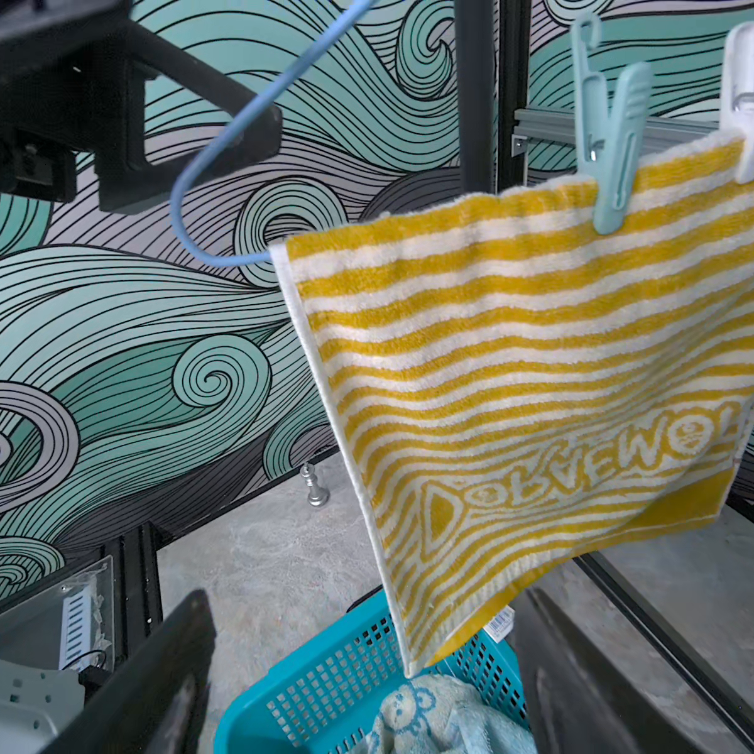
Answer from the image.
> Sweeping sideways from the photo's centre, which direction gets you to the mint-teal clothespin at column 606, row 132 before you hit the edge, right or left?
Right
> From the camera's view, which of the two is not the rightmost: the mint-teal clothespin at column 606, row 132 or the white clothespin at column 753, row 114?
The mint-teal clothespin
